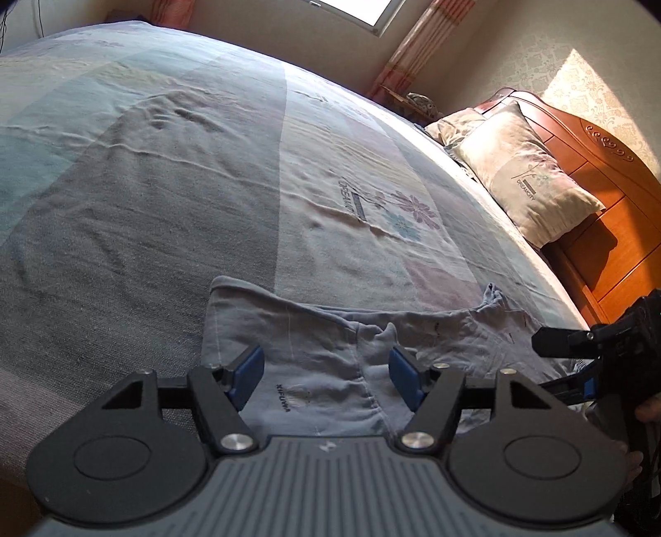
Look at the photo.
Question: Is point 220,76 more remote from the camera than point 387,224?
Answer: Yes

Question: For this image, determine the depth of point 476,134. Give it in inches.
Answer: 46.7 inches

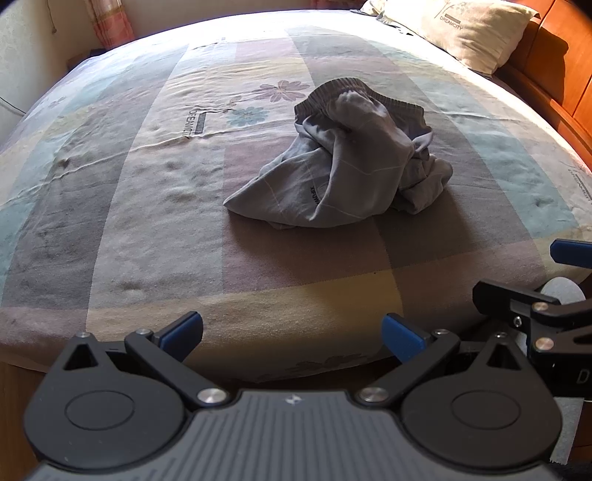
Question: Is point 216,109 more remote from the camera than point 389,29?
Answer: No

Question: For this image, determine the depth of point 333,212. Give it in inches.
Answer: 9.9 inches

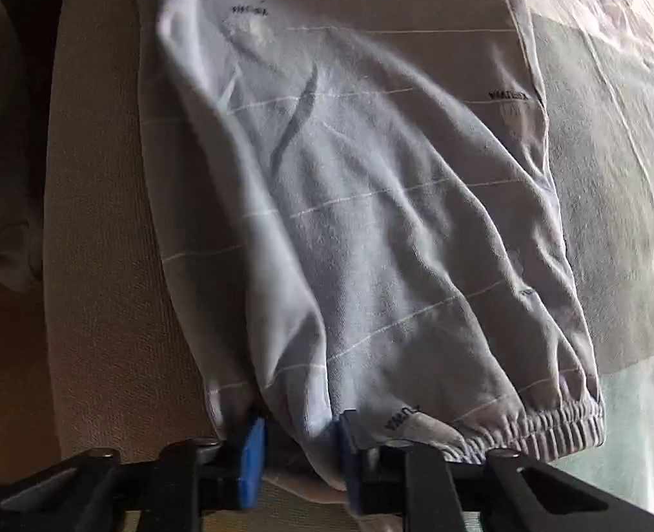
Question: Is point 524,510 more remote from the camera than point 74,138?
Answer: No

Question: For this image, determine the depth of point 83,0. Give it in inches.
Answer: 8.8 inches

